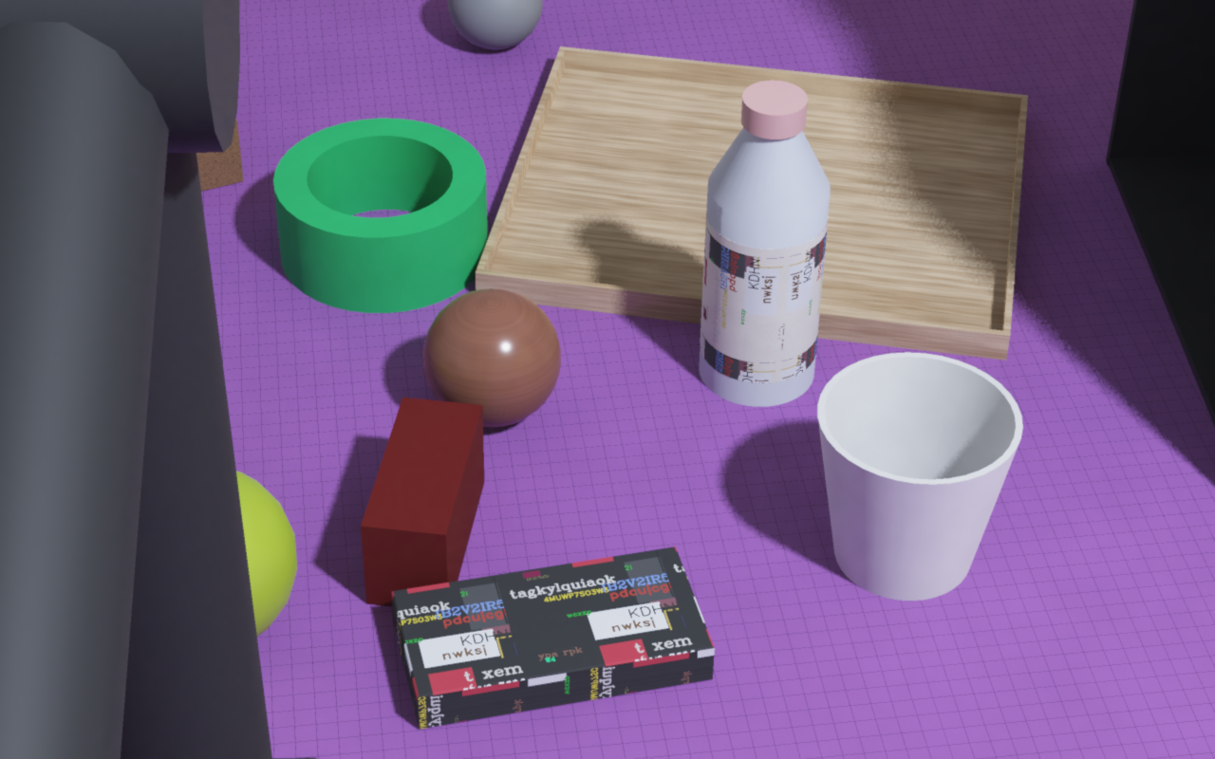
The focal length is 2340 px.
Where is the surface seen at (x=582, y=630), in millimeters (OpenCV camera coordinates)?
(-11, 108, 1004)

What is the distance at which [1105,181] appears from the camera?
1.310m

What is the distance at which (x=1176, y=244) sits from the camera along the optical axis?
1.255m

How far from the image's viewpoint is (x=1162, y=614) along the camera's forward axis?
3.428 ft

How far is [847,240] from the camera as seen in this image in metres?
1.258

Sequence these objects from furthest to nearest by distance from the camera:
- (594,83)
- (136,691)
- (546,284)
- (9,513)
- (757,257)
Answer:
(594,83) > (546,284) > (757,257) > (136,691) > (9,513)

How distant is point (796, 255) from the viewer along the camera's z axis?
1.099m

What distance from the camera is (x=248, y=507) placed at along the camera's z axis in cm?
98.7

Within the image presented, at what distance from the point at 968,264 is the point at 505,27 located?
1.055ft

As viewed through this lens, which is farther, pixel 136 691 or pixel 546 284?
pixel 546 284

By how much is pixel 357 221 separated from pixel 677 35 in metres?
0.320

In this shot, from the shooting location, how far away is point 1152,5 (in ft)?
4.125

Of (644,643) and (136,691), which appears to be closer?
(136,691)

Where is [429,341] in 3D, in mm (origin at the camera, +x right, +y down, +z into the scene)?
(-85, -18, 1113)

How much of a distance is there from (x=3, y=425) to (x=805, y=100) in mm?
664

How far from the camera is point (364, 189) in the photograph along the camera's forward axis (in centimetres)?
126.9

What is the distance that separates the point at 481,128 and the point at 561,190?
0.081 m
